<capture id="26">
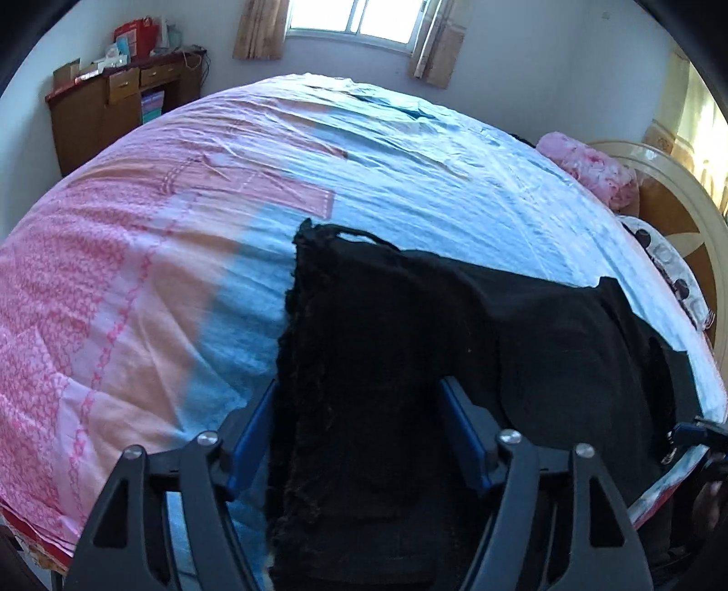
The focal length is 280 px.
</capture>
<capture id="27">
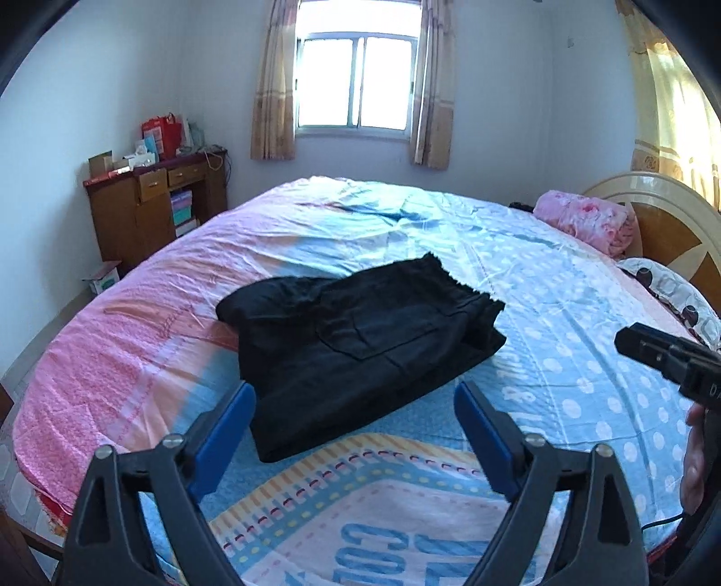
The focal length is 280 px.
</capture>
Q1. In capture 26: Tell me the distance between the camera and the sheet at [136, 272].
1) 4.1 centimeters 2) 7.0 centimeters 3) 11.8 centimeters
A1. 3) 11.8 centimeters

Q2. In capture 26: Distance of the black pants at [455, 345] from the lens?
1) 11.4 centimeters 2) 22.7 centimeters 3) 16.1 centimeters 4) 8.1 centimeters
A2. 1) 11.4 centimeters

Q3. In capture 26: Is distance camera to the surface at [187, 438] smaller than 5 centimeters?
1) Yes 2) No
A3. 2) No

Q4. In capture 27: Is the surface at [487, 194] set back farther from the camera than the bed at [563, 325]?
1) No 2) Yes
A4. 2) Yes

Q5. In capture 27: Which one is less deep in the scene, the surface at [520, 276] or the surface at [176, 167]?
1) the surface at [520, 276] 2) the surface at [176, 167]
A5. 1) the surface at [520, 276]

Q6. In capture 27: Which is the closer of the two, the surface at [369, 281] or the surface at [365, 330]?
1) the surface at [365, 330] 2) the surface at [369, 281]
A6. 1) the surface at [365, 330]

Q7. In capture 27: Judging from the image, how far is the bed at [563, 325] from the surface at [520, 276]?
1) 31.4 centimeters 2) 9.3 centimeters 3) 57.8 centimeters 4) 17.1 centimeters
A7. 4) 17.1 centimeters

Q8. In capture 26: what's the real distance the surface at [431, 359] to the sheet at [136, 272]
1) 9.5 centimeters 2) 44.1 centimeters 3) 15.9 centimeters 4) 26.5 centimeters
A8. 3) 15.9 centimeters

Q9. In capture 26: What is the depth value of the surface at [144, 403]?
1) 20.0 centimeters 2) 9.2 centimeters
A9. 2) 9.2 centimeters

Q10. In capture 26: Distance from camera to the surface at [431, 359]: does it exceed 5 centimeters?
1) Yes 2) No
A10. 1) Yes

